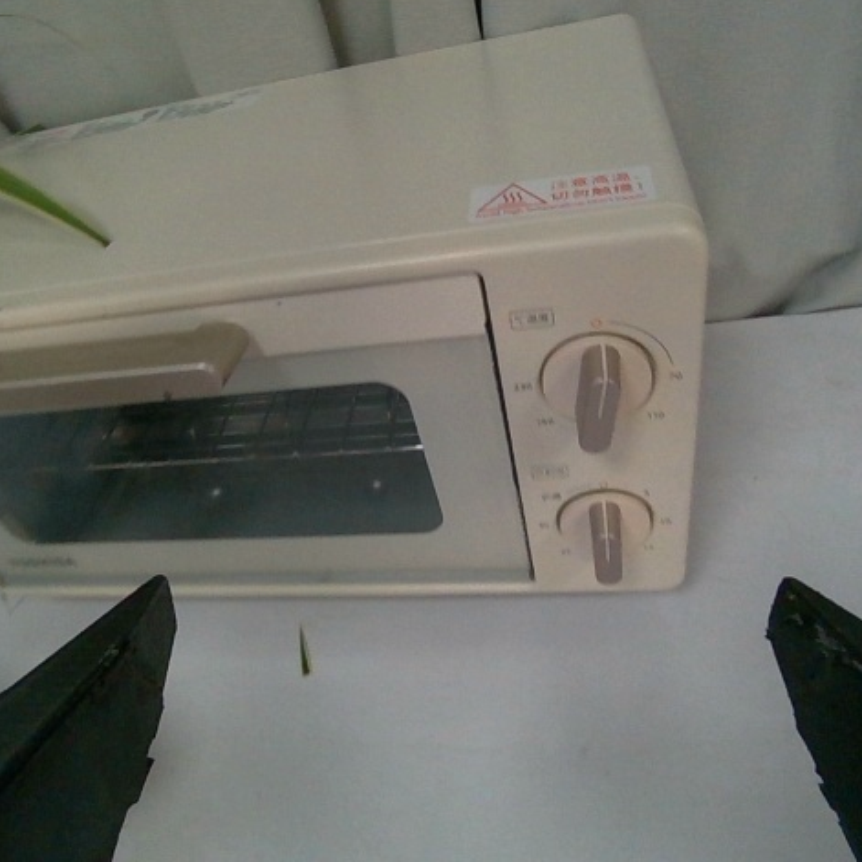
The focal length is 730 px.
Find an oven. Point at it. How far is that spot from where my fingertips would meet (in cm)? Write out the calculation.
Where the fingertips would meet: at (453, 595), depth ≈ 10.0 cm
Oven: at (269, 313), depth ≈ 23.3 cm
Forward = object depth - fingertip depth = 23.3 - 10.0 = 13.3 cm
Right of the fingertips ≈ -4.8 cm
Down from the fingertips ≈ -6.0 cm
Distance = sqrt(forward^2 + right^2 + down^2) = sqrt(13.3^2 + (-4.8)^2 + (-6.0)^2) = 15.4 cm
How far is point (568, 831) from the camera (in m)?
0.275
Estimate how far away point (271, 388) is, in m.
0.257
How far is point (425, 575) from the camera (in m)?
0.327
